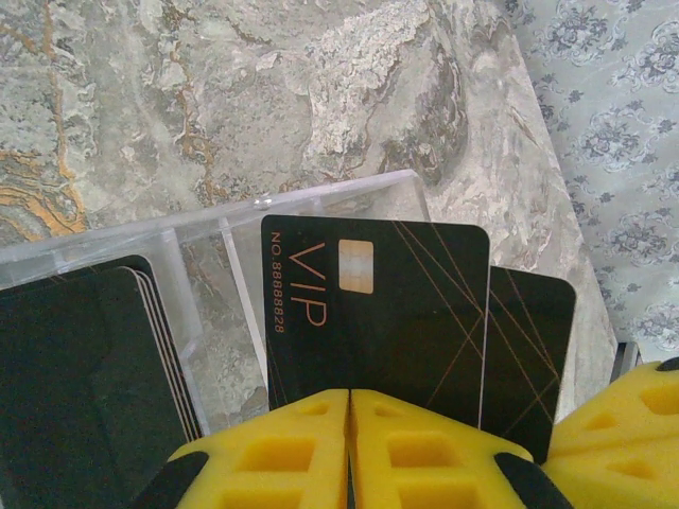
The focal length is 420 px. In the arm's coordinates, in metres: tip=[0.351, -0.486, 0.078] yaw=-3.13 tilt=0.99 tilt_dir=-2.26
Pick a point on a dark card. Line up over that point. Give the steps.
Dark card: pixel (376, 302)
Spot straight below the gripper: (350, 411)
Gap right in the picture: about -0.009 m, ignoring height (the point only appears right of the landing spot because of the viewpoint)
Gap up in the picture: about 0.022 m
Picture right, in the arm's axes = (cos(yaw), sin(yaw)) = (cos(-3.13), sin(-3.13)) = (-1.000, -0.012)
Picture up, in the arm's axes = (-sin(yaw), cos(yaw)) = (0.012, -1.000)
Move = gap right * picture right + gap up * picture up = -0.009 * (-1.000, -0.012) + 0.022 * (0.012, -1.000) = (0.009, -0.022) m
New position = tip + move = (0.351, -0.486) + (0.009, -0.022) = (0.360, -0.508) m
Distance to move = sqrt(0.009^2 + (-0.022)^2) = 0.024 m
Lined up before moving (within 0.02 m)? 0.024 >= 0.02, so no
